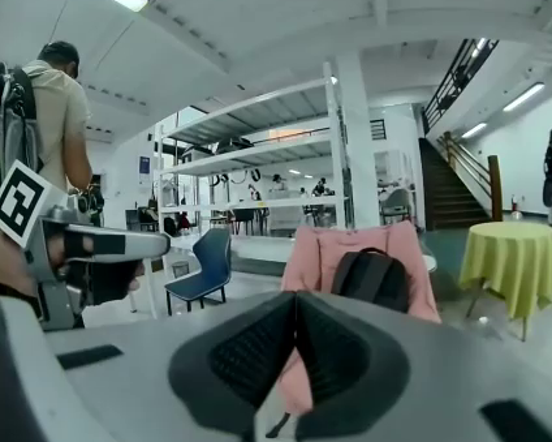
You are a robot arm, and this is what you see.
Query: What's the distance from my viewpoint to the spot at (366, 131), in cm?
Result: 145.4 centimetres
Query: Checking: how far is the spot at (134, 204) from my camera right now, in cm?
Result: 455.9 centimetres
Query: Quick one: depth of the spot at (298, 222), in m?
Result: 2.424 metres
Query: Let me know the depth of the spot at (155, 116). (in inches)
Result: 117.8 inches
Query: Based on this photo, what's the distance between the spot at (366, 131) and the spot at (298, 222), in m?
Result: 1.339 metres
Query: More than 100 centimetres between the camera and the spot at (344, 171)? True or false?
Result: true
